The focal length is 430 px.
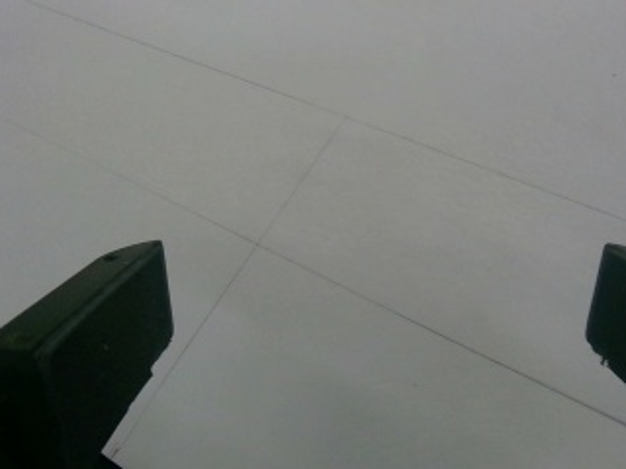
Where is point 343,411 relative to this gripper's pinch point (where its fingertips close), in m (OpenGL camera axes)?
(-0.003, -0.065, -0.063)

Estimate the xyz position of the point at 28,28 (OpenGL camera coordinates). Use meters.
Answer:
(-0.207, 0.150, -0.320)

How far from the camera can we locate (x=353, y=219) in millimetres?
216

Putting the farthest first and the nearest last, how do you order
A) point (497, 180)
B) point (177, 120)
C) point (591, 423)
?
point (177, 120), point (497, 180), point (591, 423)

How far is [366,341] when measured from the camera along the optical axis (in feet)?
0.614

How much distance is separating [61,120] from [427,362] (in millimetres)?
259

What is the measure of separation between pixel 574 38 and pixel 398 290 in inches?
8.06

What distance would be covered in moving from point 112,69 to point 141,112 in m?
0.049

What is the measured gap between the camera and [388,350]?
18.4 centimetres

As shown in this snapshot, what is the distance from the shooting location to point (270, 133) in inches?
9.76

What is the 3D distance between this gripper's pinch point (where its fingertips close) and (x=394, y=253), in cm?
9.6

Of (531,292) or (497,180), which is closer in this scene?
(531,292)

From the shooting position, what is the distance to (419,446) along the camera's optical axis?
165mm

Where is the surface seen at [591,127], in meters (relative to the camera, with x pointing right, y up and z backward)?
(0.154, 0.059, -0.224)

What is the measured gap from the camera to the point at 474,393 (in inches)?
6.75

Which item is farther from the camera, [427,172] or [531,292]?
[427,172]

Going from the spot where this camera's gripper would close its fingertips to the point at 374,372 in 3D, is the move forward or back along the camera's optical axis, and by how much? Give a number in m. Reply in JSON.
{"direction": "forward", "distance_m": 0.069}

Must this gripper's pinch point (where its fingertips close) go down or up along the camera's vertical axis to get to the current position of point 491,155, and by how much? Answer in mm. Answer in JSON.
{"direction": "up", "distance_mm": 51}

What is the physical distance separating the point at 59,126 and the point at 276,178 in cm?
14.7

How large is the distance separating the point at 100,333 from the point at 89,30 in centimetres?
31.7

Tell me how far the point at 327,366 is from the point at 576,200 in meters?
0.148

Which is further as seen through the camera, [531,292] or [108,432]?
[531,292]

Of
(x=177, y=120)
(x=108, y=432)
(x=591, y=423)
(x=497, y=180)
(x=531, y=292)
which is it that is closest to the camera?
(x=108, y=432)

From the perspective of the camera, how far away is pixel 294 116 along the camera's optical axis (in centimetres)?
25.2

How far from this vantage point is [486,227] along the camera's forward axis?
205mm

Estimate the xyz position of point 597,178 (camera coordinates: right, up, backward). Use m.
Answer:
(0.147, 0.029, -0.210)

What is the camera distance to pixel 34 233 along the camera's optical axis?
0.235m
